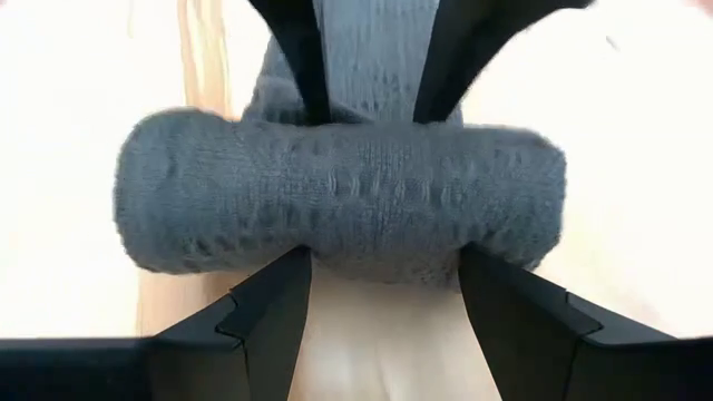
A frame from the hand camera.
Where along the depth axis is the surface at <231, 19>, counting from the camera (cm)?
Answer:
23.5
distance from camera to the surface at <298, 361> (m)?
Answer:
0.133
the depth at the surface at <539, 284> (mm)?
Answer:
78
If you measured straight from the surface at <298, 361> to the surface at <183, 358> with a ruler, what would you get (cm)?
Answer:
10.2
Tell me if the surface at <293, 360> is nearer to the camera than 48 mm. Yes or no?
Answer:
no
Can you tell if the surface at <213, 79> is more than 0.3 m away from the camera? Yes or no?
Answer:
no
